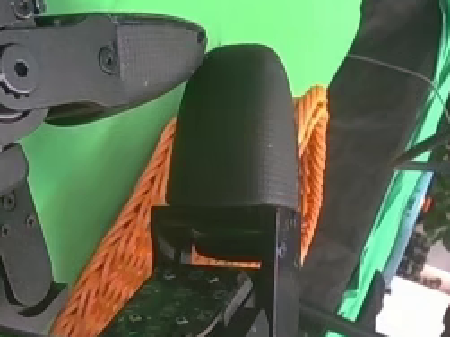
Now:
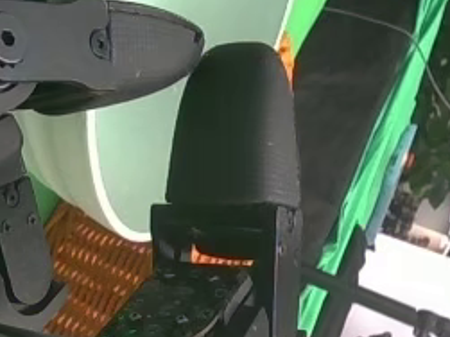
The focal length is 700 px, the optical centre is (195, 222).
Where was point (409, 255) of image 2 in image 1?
[422, 296]
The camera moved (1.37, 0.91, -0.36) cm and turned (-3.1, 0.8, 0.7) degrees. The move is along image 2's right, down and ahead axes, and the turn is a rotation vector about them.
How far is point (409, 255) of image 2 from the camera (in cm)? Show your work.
In image 1: (422, 296)
Lens distortion: small
Corrected for the turn = (422, 296) rotated by (3.1, -0.8, -0.7) degrees = (411, 255)
Parallax in x = 411 - 409 = 2 px, too small to triangulate
Depth by eye ≈ 202.8 cm
